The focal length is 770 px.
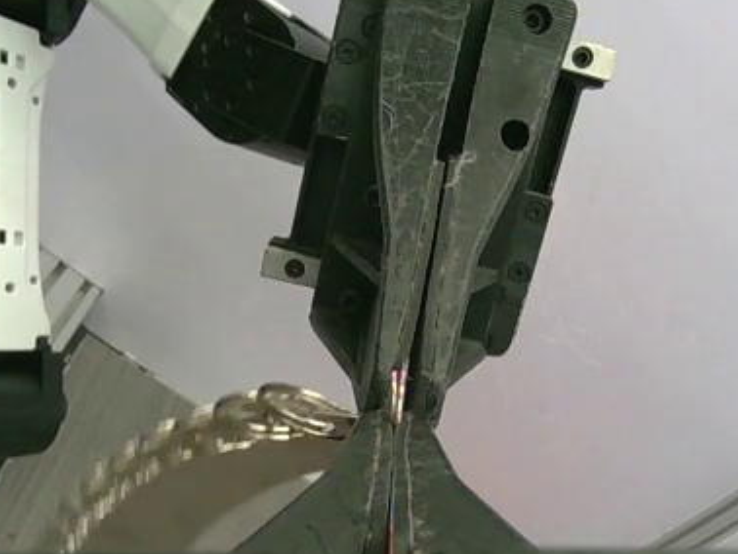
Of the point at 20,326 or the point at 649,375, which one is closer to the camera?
the point at 20,326

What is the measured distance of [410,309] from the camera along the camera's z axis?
16.1cm

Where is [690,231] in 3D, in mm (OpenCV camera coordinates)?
(315, -45, 741)

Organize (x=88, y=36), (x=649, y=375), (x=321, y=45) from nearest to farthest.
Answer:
(x=321, y=45)
(x=88, y=36)
(x=649, y=375)

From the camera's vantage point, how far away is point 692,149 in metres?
0.703

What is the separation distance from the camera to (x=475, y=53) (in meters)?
0.200

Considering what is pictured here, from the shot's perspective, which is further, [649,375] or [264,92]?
[649,375]

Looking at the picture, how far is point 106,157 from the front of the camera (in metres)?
0.728

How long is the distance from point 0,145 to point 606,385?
0.632 metres

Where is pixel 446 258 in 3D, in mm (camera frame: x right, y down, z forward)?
(17, -4, 167)

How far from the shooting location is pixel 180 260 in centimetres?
77.4

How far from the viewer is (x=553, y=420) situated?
85.0 centimetres

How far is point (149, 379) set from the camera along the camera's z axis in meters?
0.765

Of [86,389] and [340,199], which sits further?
[86,389]

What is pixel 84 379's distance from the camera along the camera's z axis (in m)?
0.704

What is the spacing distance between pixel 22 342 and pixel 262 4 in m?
0.252

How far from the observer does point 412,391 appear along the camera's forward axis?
151mm

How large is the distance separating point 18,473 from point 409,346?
0.527 metres

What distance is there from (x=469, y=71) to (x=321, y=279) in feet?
0.224

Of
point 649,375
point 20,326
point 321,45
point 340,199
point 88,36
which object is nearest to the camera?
point 340,199

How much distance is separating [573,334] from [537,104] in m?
0.637

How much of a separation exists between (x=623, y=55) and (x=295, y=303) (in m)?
0.387

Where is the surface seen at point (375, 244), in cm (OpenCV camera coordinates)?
(0.2, -0.9, 21.3)
